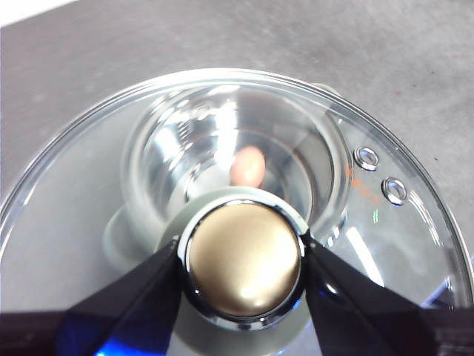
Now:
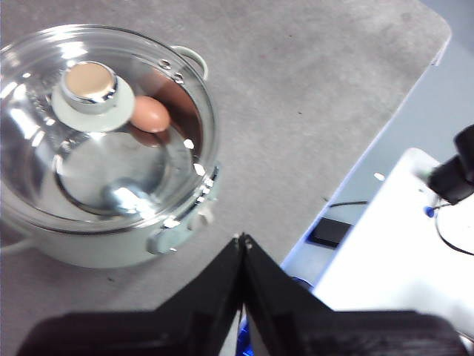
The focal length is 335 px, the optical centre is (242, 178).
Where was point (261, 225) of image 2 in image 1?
hidden
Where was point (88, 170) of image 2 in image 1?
hidden
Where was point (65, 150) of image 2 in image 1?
[196, 172]
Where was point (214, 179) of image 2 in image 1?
[338, 226]
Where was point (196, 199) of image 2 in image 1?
hidden
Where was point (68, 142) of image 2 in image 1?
[200, 164]
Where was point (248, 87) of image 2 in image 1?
hidden
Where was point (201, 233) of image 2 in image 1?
hidden
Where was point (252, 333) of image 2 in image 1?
on the gripper
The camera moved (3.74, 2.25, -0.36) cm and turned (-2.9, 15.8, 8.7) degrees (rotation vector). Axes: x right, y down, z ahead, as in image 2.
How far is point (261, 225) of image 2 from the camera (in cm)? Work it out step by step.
In image 1: hidden, so can't triangulate
Depth by eye ≈ 47.7 cm
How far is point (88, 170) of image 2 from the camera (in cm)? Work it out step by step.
In image 1: hidden, so can't triangulate
Depth by eye ≈ 44.5 cm
